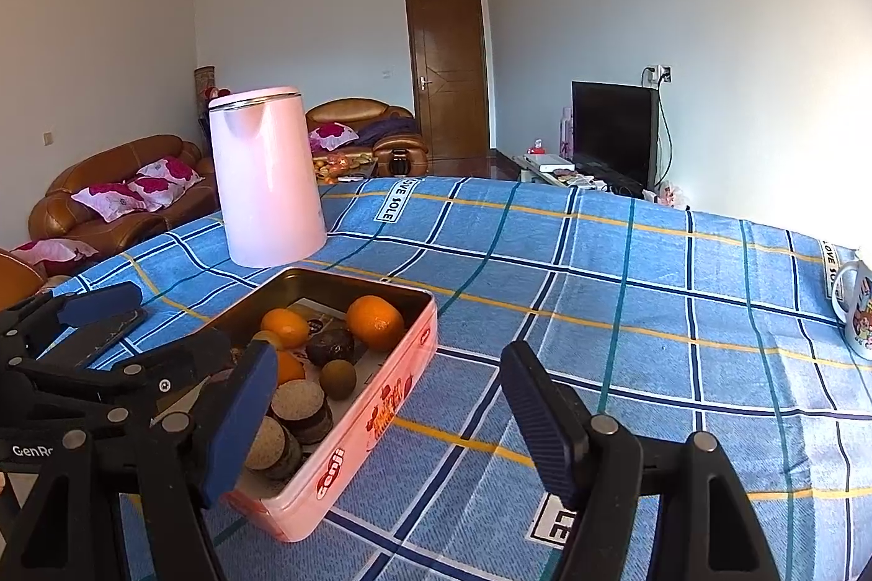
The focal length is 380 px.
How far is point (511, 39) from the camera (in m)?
3.234
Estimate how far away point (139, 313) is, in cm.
35.3
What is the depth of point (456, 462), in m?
0.192
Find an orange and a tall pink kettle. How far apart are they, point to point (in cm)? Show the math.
Orange: pixel (374, 320), depth ≈ 27.7 cm
Tall pink kettle: pixel (266, 186), depth ≈ 43.1 cm
Offset across the image ≈ 18.2 cm
Depth offset = 43.1 − 27.7 = 15.4 cm
Distance = √(offset across the image² + depth offset²) = √(18.2² + 15.4²) = 23.8 cm
